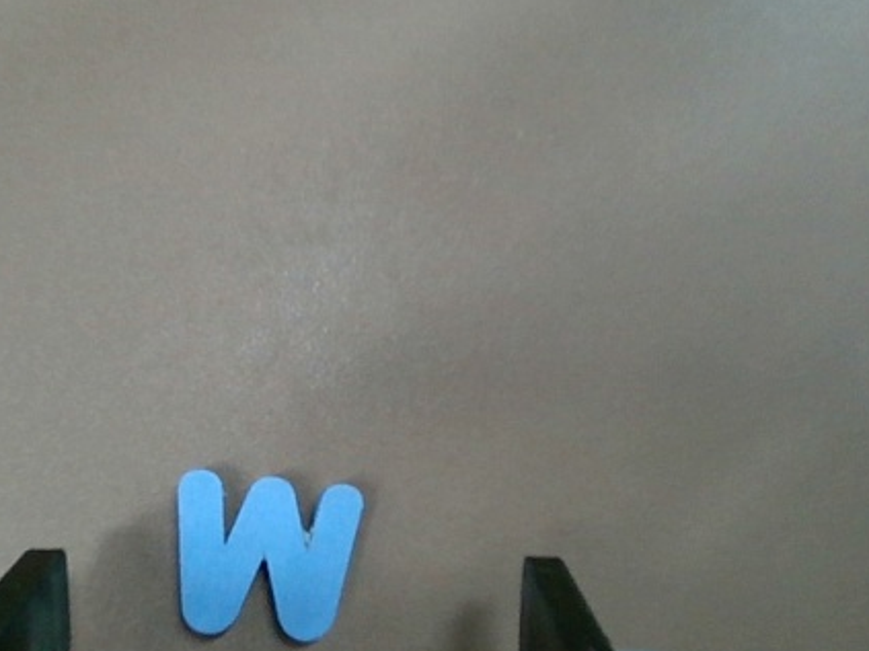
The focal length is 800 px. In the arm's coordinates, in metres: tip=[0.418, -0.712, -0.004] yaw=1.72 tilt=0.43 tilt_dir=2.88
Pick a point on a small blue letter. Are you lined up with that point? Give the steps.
Small blue letter: at (268, 553)
Where the gripper would land: (295, 597)
Error right in the picture ≈ -0.007 m
Error up in the picture ≈ 0.009 m
Picture right, in the arm's axes = (cos(yaw), sin(yaw)) = (cos(1.72), sin(1.72)) = (-0.149, 0.989)
Picture up, in the arm's axes = (-sin(yaw), cos(yaw)) = (-0.989, -0.149)
Move = error right * picture right + error up * picture up = -0.007 * (-0.149, 0.989) + 0.009 * (-0.989, -0.149) = (-0.008, -0.008) m
New position = tip + move = (0.418, -0.712) + (-0.008, -0.008) = (0.410, -0.720) m
Distance to move = sqrt((-0.008)^2 + (-0.008)^2) = 0.011 m
Lined up (within 0.02 m)? 0.011 < 0.02, so yes
